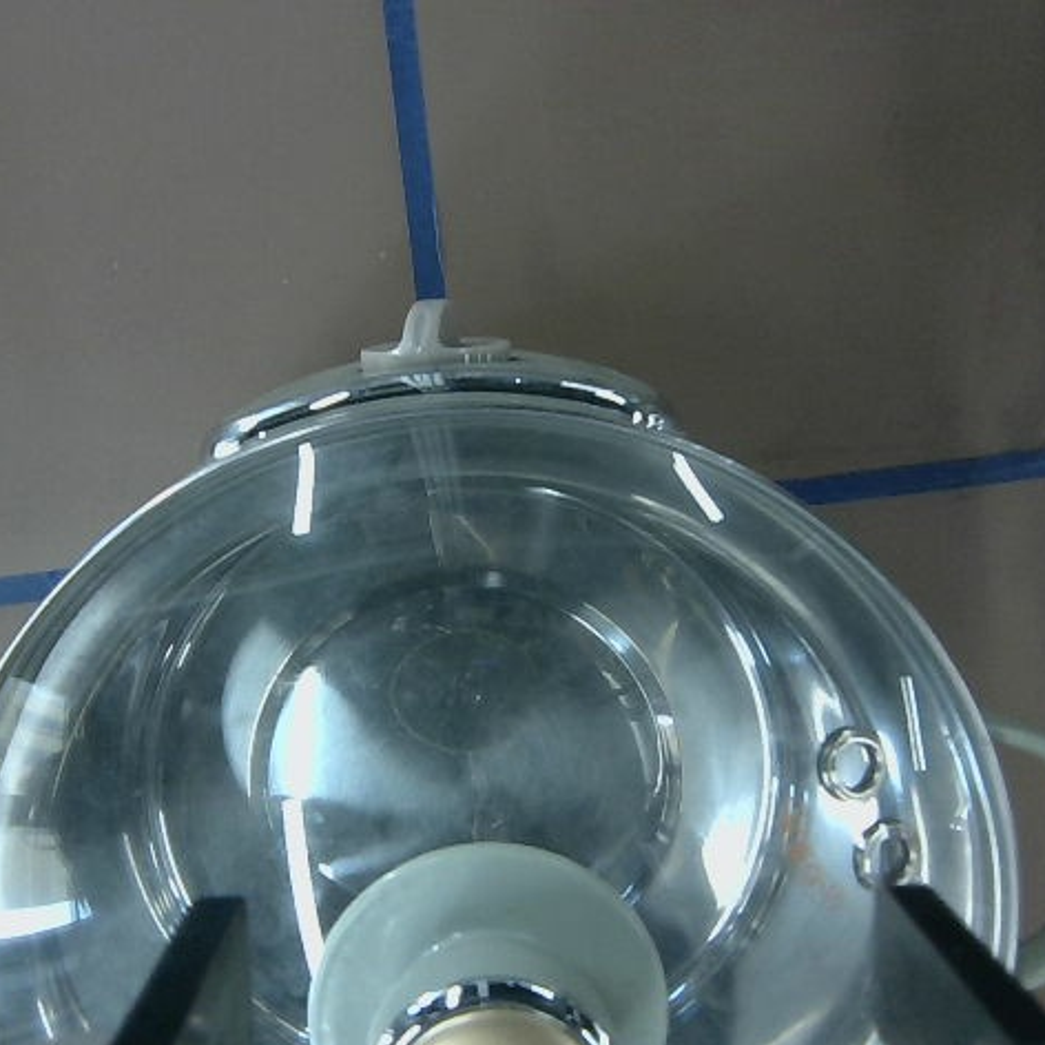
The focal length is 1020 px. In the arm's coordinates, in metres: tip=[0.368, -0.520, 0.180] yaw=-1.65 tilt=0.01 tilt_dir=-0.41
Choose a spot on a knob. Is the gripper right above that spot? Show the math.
Knob: at (494, 1026)
Where the gripper would land: (521, 713)
Gap right in the picture ≈ -0.010 m
Gap up in the picture ≈ -0.023 m
Picture right, in the arm's axes = (cos(yaw), sin(yaw)) = (cos(-1.65), sin(-1.65)) = (-0.079, -0.997)
Picture up, in the arm's axes = (-sin(yaw), cos(yaw)) = (0.997, -0.079)
Move = gap right * picture right + gap up * picture up = -0.010 * (-0.079, -0.997) + (-0.023) * (0.997, -0.079) = (-0.022, 0.012) m
New position = tip + move = (0.368, -0.520) + (-0.022, 0.012) = (0.346, -0.508) m
Distance to move = sqrt((-0.022)^2 + 0.012^2) = 0.025 m
Lined up (within 0.02 m)? 0.025 >= 0.02, so no
